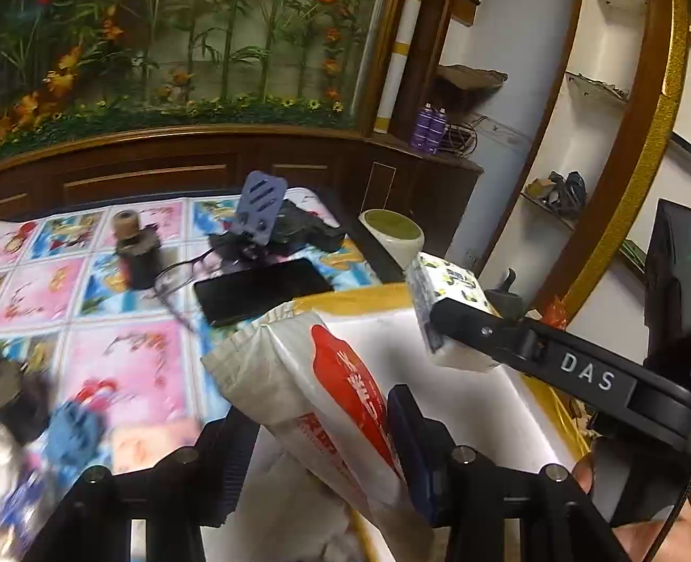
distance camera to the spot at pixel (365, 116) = 128.8 centimetres.
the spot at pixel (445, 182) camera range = 144.2 centimetres.
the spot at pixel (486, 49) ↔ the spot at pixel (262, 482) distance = 192.5 centimetres.
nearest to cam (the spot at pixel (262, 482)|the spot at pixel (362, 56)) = The spot at pixel (262, 482).
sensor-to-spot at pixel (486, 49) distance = 127.1 centimetres.
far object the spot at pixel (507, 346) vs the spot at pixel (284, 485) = The spot at pixel (284, 485).
